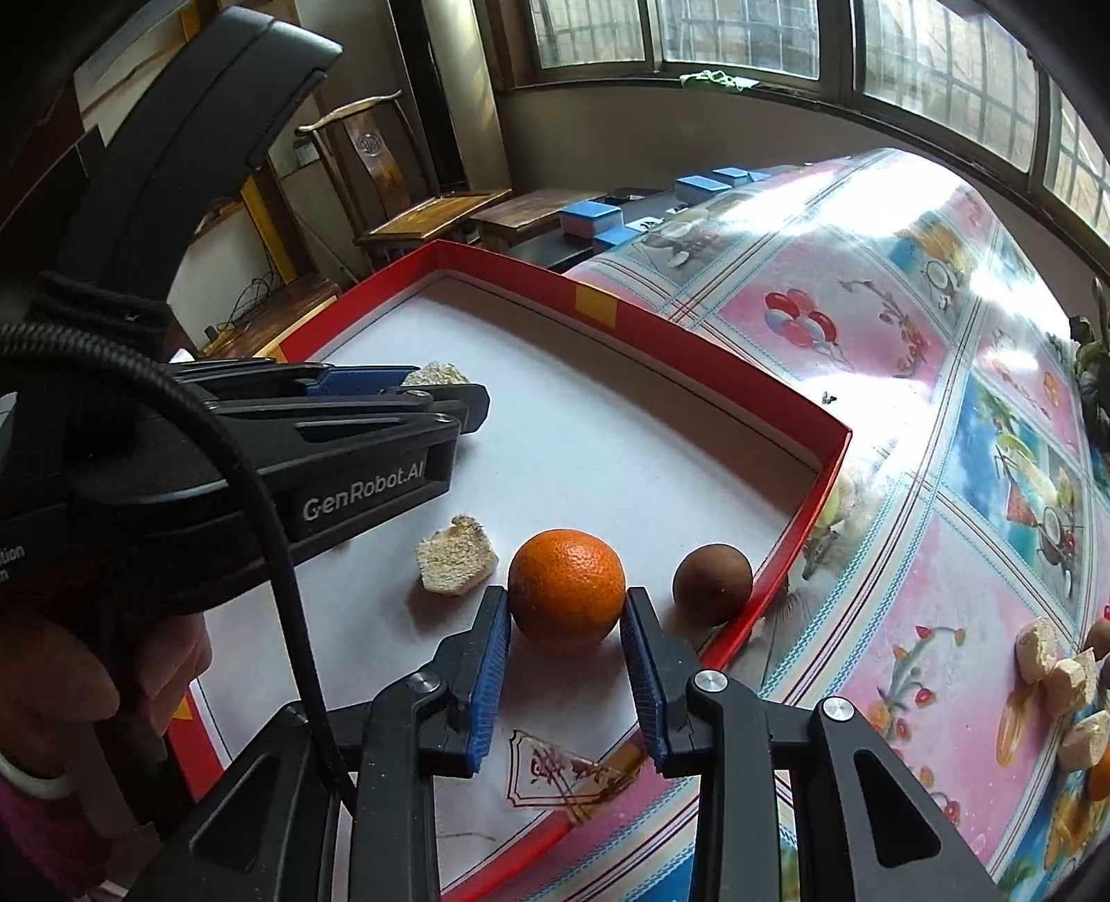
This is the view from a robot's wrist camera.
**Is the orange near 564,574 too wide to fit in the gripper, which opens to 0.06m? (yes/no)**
No

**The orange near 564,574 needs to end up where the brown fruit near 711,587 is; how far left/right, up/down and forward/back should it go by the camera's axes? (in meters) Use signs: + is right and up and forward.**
[0.041, -0.006, 0.005]

